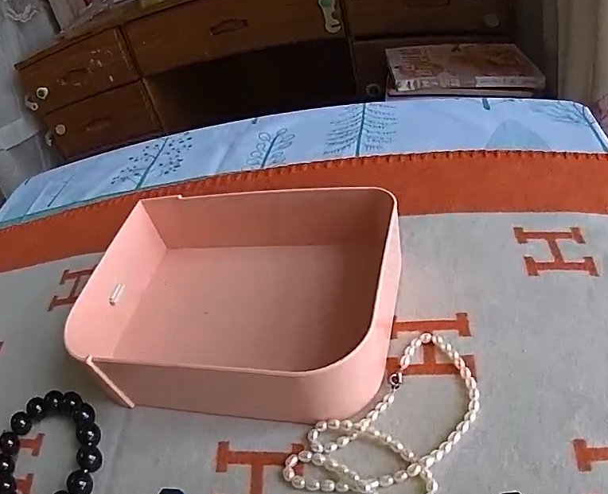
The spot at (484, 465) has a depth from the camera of 8 inches.
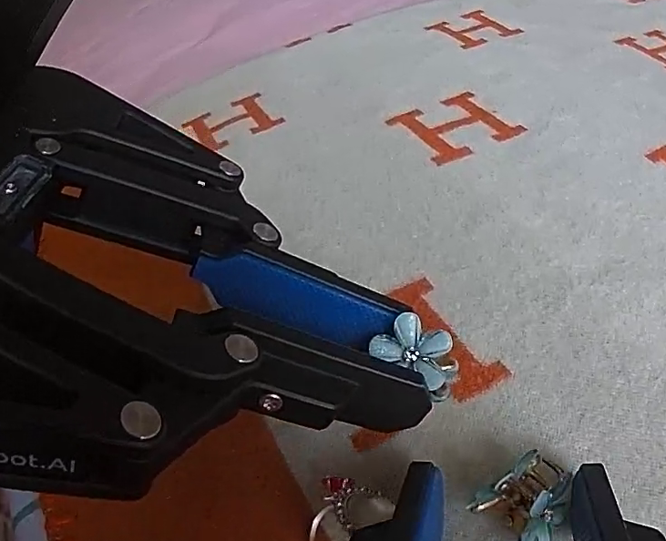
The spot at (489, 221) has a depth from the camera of 8 inches.
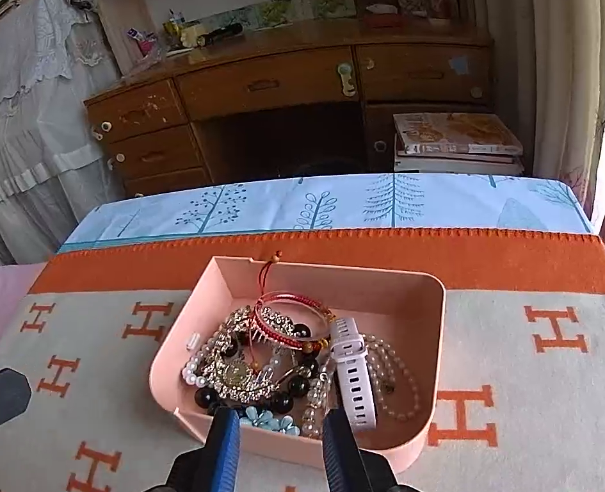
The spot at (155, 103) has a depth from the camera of 46 inches.
